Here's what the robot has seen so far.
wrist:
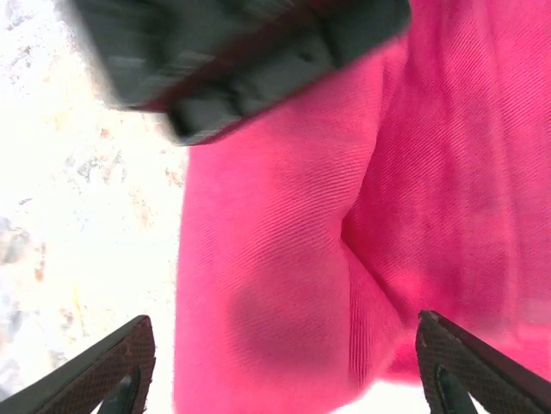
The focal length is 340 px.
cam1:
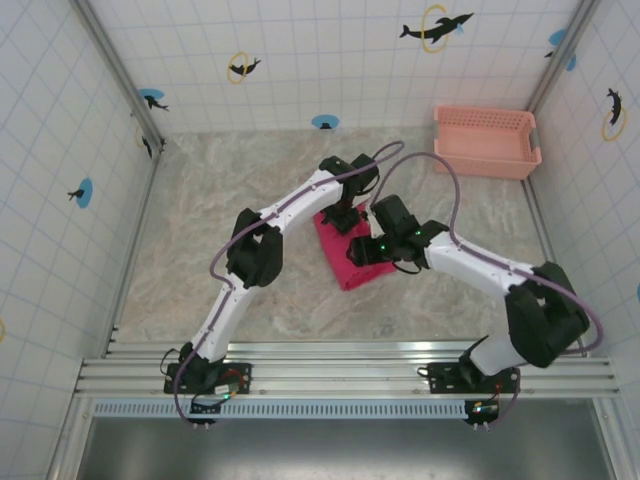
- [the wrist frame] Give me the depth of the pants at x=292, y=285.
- Approx. 11.9 cm.
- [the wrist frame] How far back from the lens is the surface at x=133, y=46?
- Approx. 7.2 cm.
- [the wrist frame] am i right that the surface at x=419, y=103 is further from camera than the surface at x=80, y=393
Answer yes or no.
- Yes.
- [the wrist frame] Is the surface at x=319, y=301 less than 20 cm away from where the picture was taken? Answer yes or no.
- Yes.
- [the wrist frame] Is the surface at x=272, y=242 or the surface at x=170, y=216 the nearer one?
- The surface at x=272, y=242.
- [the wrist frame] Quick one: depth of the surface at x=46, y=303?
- Approx. 25.9 cm.
